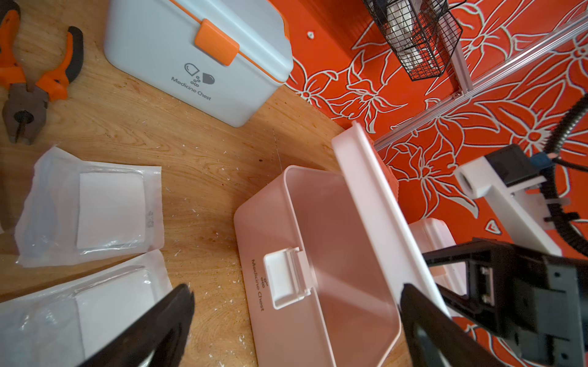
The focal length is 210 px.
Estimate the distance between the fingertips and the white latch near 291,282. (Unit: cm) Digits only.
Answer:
10.7
